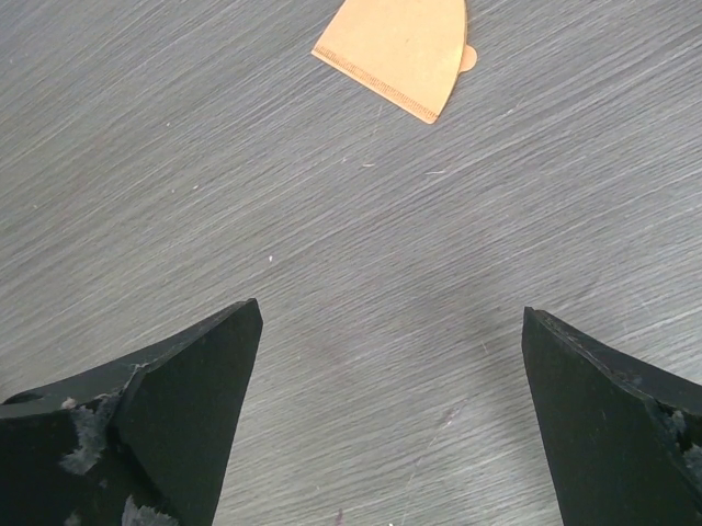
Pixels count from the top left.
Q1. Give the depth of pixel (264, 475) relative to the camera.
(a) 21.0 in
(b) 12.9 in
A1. b

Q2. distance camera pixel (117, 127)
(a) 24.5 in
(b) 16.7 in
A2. b

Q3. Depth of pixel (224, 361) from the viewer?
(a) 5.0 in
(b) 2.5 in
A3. a

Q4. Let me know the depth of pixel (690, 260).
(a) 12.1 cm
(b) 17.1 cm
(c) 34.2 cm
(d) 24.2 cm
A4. d

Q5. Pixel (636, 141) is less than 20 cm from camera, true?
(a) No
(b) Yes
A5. a

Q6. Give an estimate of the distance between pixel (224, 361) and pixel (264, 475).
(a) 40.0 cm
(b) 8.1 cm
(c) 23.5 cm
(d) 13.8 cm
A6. c

